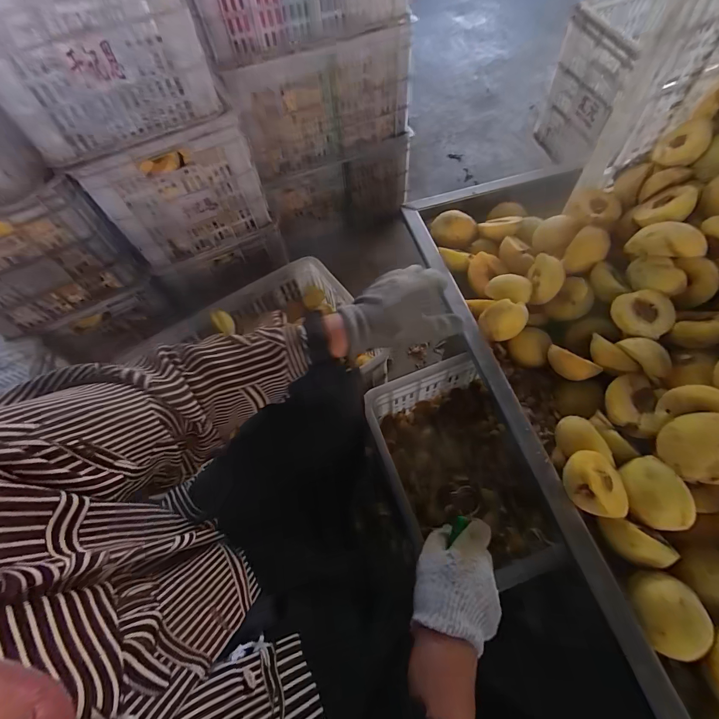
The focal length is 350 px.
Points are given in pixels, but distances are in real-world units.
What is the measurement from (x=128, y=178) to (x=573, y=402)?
0.90m

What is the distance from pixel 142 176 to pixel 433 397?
755 mm

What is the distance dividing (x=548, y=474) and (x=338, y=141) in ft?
3.36

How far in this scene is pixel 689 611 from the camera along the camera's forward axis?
323 millimetres

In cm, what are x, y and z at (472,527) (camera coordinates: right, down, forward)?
(12.6, 18.7, 38.9)

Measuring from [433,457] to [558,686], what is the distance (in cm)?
39.2

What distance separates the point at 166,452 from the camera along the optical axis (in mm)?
309

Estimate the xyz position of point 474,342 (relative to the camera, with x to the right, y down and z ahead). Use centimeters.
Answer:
(16.1, -2.4, 49.1)

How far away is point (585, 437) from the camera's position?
0.40 metres

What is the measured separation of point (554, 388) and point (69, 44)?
0.90 meters

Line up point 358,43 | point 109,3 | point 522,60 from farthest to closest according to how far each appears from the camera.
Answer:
point 522,60 > point 358,43 > point 109,3

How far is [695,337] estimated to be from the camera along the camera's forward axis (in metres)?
0.42

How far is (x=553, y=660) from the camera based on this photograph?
1.963ft

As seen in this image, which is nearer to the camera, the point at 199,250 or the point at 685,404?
the point at 685,404

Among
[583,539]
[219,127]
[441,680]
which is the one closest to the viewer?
[441,680]

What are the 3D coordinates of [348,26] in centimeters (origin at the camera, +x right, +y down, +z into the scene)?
(-2.5, -79.1, 82.9)

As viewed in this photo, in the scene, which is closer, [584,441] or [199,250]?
[584,441]

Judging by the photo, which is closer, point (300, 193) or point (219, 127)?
point (219, 127)

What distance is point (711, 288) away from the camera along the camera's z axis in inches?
17.27

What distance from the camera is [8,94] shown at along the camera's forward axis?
55.1cm

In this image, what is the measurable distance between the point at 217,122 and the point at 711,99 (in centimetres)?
80.3

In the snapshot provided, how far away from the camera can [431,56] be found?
73.70 inches

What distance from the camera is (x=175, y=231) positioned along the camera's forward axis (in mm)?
827
